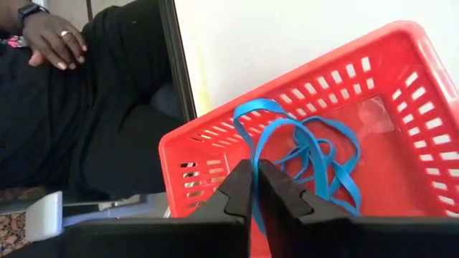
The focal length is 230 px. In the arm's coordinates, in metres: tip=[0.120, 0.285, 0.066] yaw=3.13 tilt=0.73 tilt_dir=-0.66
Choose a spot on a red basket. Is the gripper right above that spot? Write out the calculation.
Red basket: pixel (401, 85)
Where the gripper would land: (299, 161)
Error right in the picture ≈ 0.058 m
Error up in the picture ≈ 0.041 m
Picture right, in the arm's axes = (cos(yaw), sin(yaw)) = (cos(3.13), sin(3.13)) = (-1.000, 0.012)
Picture up, in the arm's axes = (-sin(yaw), cos(yaw)) = (-0.012, -1.000)
Move = error right × picture right + error up × picture up = 0.058 × (-1.000, 0.012) + 0.041 × (-0.012, -1.000) = (-0.058, -0.040) m
Goal = tip + move = (0.120, 0.285) + (-0.058, -0.040) = (0.062, 0.245) m
Length of the move = √((-0.058)² + (-0.040)²) = 0.070 m
Lined up (within 0.02 m)? 0.070 ≥ 0.02, so no
